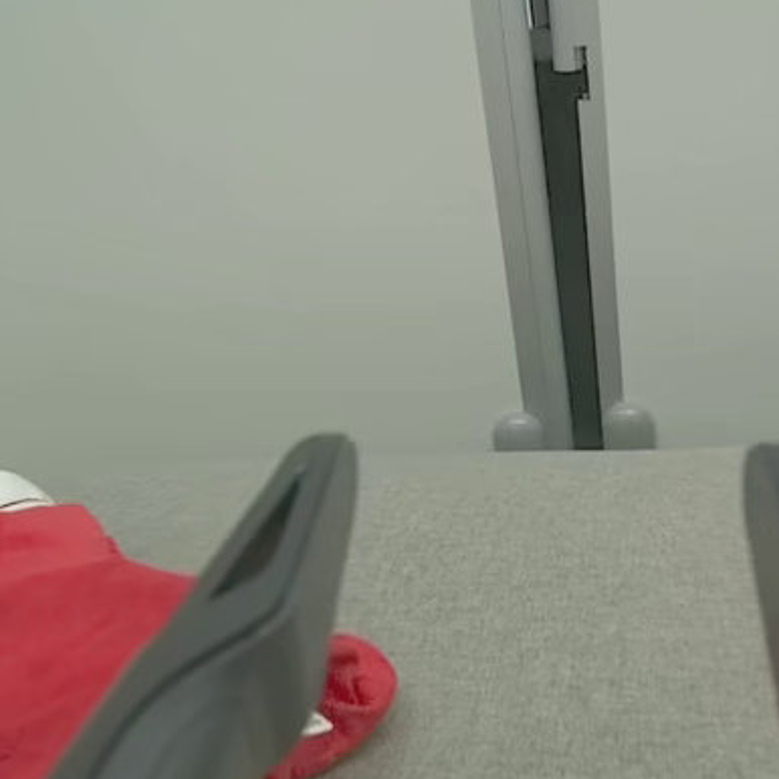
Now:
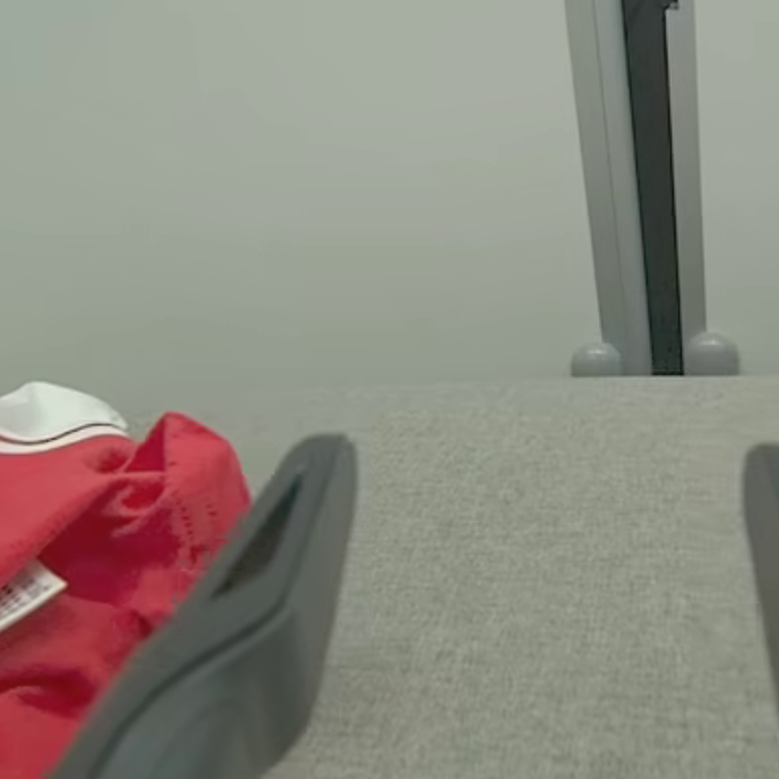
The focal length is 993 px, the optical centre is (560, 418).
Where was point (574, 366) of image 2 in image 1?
[496, 437]
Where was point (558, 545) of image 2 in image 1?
[456, 620]
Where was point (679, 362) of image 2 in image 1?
[597, 432]
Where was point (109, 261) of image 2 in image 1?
[36, 333]
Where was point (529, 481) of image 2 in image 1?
[434, 557]
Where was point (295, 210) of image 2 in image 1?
[222, 285]
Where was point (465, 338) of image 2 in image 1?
[390, 407]
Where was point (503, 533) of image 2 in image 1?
[405, 609]
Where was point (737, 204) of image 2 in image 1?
[650, 280]
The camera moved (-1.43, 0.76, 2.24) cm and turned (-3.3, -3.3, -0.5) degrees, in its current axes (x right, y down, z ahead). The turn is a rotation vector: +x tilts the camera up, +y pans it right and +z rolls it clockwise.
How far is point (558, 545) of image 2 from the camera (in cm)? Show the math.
Match in image 1: (456, 620)
Lens distortion: small
Corrected for the turn = (456, 620) rotated by (3.3, 3.3, 0.5) degrees = (513, 560)
Disparity in x = 513 − 558 = -45 px
Pixels from centre = 513 − 560 = -47 px
Depth = (focal length × move right − pixels from centre × move ahead) ÷ disparity = (993 × (-1.43) − (-47) × 2.24) ÷ (-45) = (-1419.99 − (-105.28)) ÷ (-45) = -1314.71 ÷ (-45) = 29.2 cm
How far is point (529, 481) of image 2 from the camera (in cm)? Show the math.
Match in image 1: (434, 557)
Lens distortion: small
Corrected for the turn = (434, 557) rotated by (3.3, 3.3, 0.5) degrees = (491, 498)
Disparity in x = 491 − 529 = -38 px
Pixels from centre = 491 − 560 = -69 px
Depth = (focal length × move right − pixels from centre × move ahead) ÷ disparity = (993 × (-1.43) − (-69) × 2.24) ÷ (-38) = (-1419.99 − (-154.56)) ÷ (-38) = -1265.43 ÷ (-38) = 33.3 cm
